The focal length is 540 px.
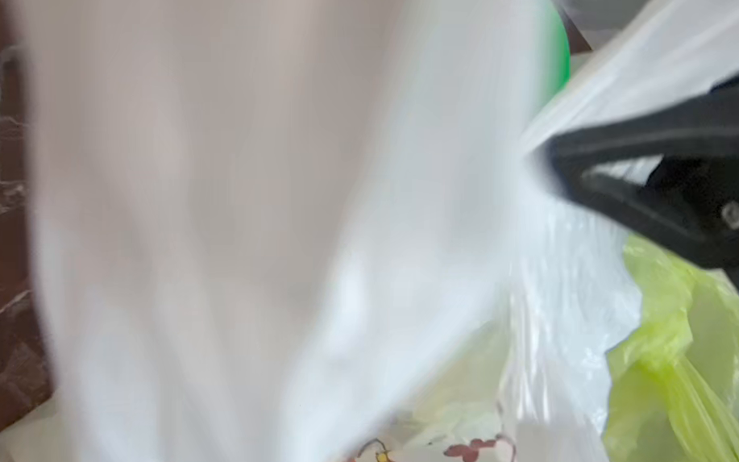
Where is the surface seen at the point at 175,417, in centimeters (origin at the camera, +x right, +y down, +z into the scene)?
(-2.5, 2.3, 7.0)

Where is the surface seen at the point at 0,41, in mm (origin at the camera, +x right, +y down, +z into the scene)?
(-260, -124, 321)

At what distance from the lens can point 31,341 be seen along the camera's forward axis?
0.982ft

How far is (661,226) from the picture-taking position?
19.8 cm

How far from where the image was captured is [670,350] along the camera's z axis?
0.423 metres

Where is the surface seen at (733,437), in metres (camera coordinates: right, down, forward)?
(0.198, 0.106, 0.411)

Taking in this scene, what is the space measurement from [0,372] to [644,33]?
0.334 meters

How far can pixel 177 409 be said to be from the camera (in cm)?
7.1

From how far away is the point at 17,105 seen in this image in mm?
321

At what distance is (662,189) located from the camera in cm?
20.1

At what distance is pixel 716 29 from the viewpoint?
16.3 cm

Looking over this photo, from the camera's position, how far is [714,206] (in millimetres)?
198

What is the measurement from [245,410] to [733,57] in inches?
6.08

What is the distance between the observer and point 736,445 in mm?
409
